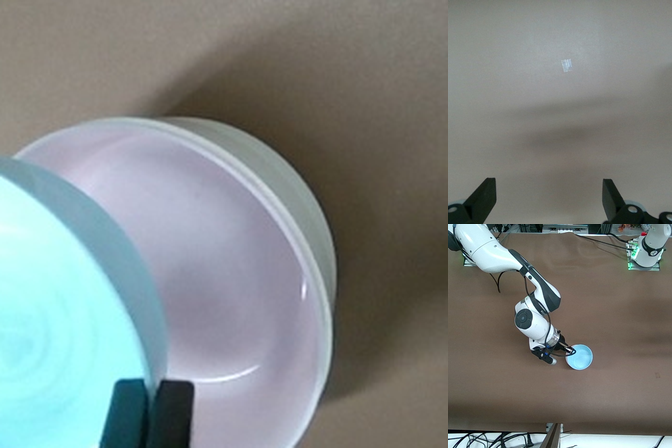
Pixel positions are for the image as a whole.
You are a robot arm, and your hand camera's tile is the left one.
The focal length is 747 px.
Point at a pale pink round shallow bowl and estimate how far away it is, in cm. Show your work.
Pixel: (212, 268)
Edges: (130, 118), (313, 414)
Size in the image = √((313 − 130)² + (414 − 118)²) = 348 px
Real size ≈ 10.8 cm
Depth = focal length × real size ÷ size in the image = 747 × 10.8 ÷ 348 = 23.2 cm
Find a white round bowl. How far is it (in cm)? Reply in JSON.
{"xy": [308, 219], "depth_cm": 22.4}
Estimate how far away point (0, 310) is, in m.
0.196
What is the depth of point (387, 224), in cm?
23.3
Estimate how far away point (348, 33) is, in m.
0.223
